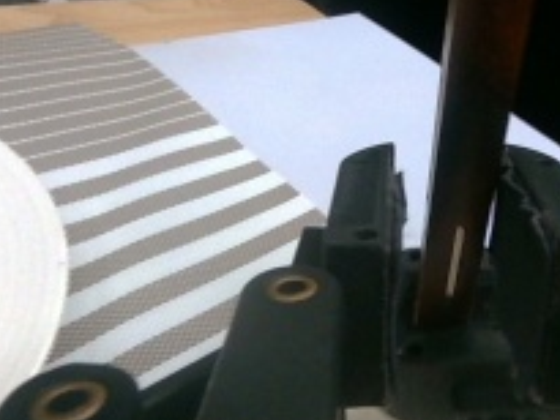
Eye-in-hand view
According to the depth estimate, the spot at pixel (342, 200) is nine centimetres from the camera.
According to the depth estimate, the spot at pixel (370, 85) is forty-three centimetres from the camera.
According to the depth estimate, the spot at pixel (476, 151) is nine centimetres from the camera.
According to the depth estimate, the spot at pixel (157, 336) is twenty-four centimetres from the camera.
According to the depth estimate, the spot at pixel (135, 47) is thirty-nine centimetres from the camera.
